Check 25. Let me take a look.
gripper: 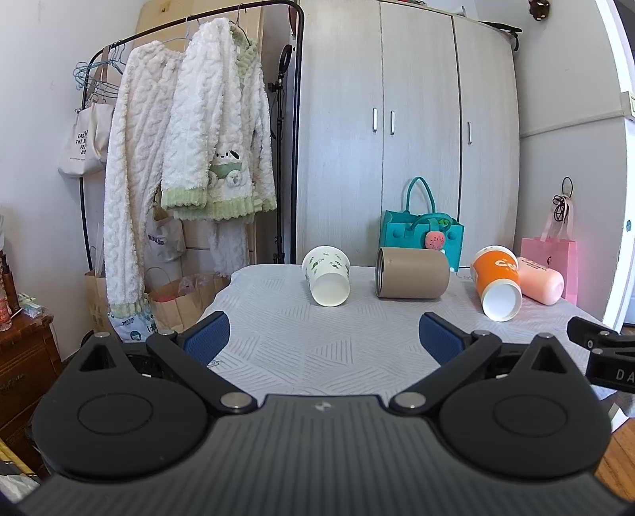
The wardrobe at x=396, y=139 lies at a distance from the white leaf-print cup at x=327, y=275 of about 86.7 centimeters.
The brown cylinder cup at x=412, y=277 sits 39.3 centimeters from the camera.
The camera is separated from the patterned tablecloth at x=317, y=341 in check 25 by 30.3 centimeters.
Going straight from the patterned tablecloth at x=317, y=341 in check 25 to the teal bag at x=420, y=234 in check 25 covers 73.4 centimeters.
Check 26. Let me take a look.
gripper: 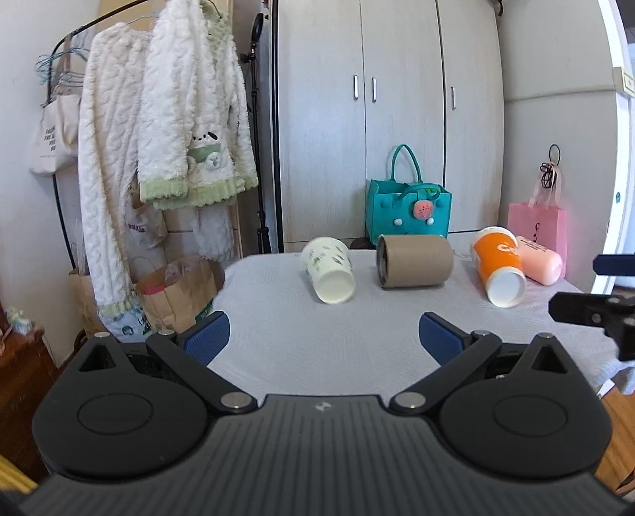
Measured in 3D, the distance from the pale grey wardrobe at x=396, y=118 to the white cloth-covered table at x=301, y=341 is 97.5 centimeters.
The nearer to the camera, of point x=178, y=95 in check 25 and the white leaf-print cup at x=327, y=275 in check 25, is the white leaf-print cup at x=327, y=275 in check 25.
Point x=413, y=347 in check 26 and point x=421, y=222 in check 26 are 74.0 centimeters apart.
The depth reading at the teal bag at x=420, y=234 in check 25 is 94.3 centimeters.
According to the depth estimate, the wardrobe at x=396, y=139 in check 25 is 106.6 centimeters from the camera.
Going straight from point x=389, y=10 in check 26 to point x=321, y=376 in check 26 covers 123.6 centimeters.
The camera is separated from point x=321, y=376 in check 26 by 25.3 centimeters.
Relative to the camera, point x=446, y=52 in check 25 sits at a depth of 98.6 centimeters.
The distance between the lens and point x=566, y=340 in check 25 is 26.5 centimeters.
